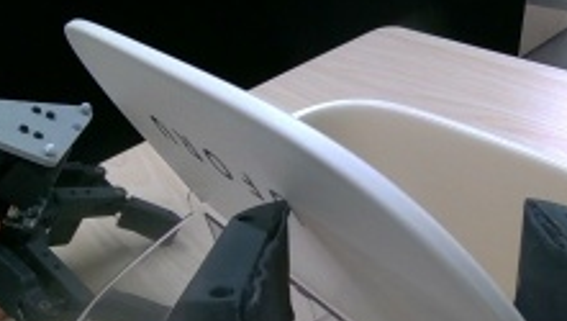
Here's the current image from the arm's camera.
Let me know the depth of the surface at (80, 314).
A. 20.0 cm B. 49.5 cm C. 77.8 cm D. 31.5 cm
D
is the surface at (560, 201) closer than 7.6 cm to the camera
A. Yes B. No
B
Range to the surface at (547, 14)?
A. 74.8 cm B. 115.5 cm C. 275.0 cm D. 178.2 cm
D
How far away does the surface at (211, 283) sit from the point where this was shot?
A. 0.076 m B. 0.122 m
A
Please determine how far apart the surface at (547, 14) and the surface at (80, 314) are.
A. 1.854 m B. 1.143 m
A
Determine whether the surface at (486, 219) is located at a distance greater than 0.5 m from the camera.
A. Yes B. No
B
